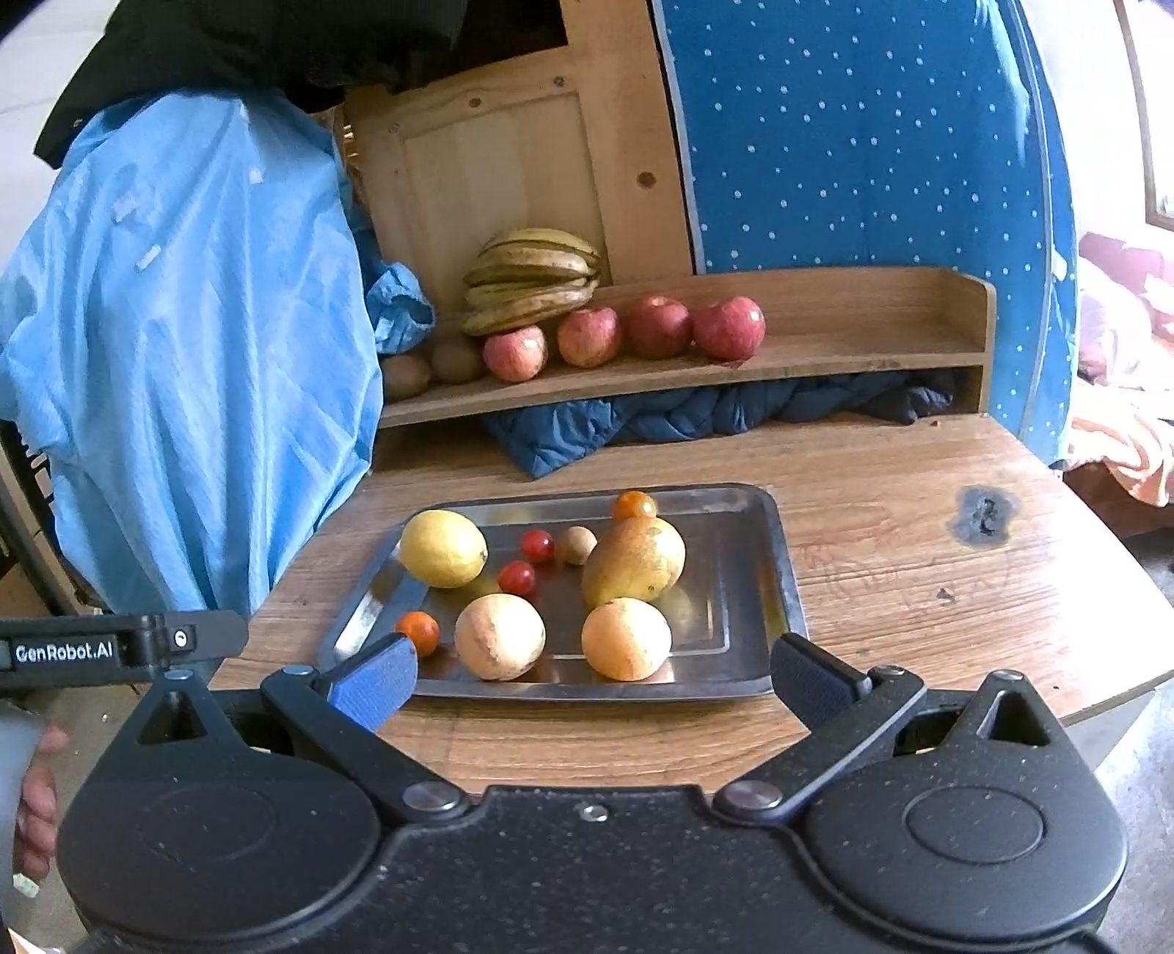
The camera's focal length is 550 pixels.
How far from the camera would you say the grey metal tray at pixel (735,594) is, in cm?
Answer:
roughly 33.8 cm
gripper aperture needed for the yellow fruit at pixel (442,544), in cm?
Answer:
roughly 6.2 cm
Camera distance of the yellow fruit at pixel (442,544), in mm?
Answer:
roughly 362 mm
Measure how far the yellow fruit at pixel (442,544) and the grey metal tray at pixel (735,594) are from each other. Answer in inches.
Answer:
roughly 7.7 in
